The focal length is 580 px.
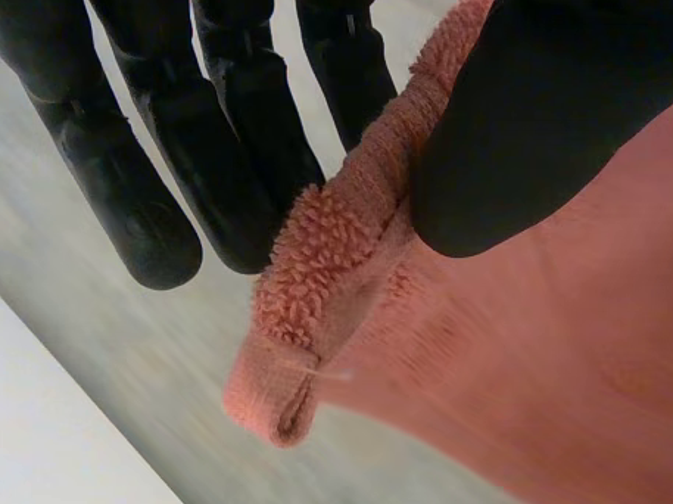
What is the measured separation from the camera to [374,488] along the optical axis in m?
0.540

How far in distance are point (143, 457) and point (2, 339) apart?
0.199 metres

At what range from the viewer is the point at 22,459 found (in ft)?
1.598

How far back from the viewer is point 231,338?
23.41 inches

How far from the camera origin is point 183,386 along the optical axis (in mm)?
593

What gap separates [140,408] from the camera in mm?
596

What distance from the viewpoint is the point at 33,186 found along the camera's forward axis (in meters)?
0.679

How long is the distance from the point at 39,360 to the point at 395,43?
51.4 cm

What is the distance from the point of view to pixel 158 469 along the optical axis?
578mm

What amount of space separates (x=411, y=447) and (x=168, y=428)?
9.83 inches

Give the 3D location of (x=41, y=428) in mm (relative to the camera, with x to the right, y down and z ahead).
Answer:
(-279, 167, 527)

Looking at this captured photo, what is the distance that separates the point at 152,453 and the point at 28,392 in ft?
0.450

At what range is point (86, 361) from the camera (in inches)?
24.34

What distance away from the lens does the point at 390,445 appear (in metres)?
0.545

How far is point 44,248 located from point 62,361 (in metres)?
0.136

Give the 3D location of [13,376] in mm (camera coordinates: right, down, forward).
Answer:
(-327, 126, 566)

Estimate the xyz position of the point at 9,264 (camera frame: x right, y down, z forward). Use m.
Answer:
(-0.384, 0.015, 0.662)
